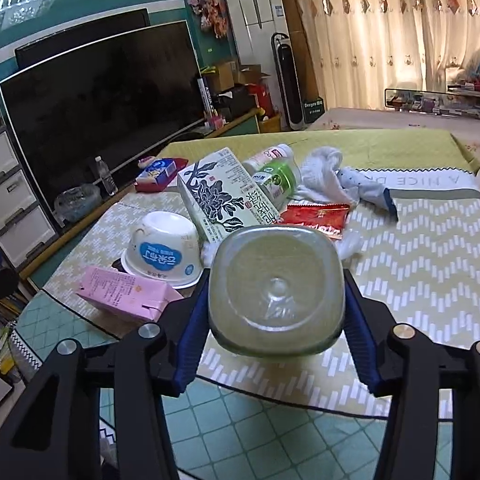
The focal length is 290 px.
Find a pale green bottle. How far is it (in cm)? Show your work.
Pixel: (275, 292)
Opposite edges: (207, 291), (345, 291)
Apparent size = 345 - 207 = 138 px
Actual size ≈ 4.7 cm
Depth = focal length * actual size / apparent size = 290 * 4.7 / 138 = 9.9 cm
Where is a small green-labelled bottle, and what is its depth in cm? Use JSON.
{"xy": [275, 175], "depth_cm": 37.8}
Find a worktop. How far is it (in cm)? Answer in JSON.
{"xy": [418, 255], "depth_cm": 26.9}
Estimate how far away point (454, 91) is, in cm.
205.2
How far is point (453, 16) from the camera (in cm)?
182.8
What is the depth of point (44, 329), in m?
0.26
